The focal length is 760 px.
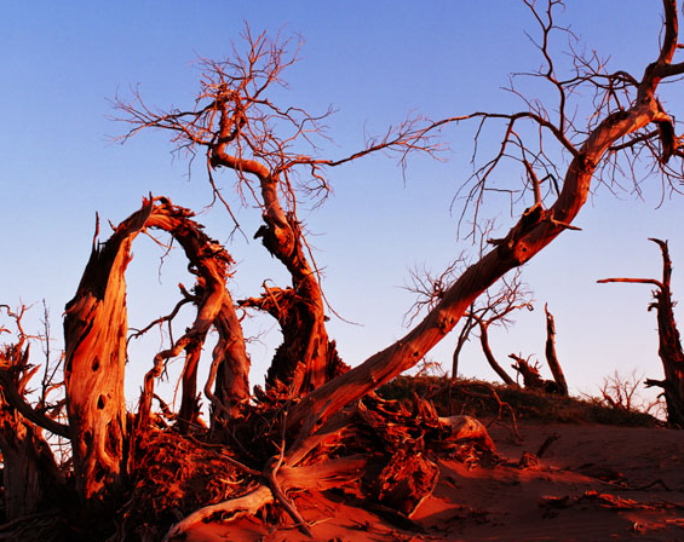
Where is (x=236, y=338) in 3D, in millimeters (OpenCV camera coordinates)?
(-1519, 962, 10964)

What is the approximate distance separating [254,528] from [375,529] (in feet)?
4.90

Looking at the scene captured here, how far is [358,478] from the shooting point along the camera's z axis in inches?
396

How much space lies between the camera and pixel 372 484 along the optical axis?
32.6ft

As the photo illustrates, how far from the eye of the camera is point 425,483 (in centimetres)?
997

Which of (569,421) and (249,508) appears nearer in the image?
(249,508)

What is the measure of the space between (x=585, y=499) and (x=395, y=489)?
2.25 meters

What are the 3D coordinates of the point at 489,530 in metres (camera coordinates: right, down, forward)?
(1.69, 3.00, 9.17)

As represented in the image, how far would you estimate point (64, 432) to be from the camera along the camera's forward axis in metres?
8.66

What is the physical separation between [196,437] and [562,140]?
5.94 metres

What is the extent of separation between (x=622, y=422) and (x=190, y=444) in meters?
11.7

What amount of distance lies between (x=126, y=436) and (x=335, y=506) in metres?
2.78

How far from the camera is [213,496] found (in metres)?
8.79

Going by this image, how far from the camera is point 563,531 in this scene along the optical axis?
8.52 m

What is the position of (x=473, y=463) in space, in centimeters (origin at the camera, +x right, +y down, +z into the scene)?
(191, 281, 1152)

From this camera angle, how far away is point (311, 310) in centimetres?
1164

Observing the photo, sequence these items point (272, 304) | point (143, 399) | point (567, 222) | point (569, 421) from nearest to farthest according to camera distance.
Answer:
1. point (567, 222)
2. point (143, 399)
3. point (272, 304)
4. point (569, 421)

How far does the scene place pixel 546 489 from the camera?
10.6 metres

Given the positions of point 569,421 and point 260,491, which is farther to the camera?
point 569,421

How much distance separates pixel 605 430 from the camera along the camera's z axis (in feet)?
51.1

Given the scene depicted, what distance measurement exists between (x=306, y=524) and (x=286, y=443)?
118 cm

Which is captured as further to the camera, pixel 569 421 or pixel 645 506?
pixel 569 421

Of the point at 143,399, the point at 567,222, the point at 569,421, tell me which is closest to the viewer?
the point at 567,222
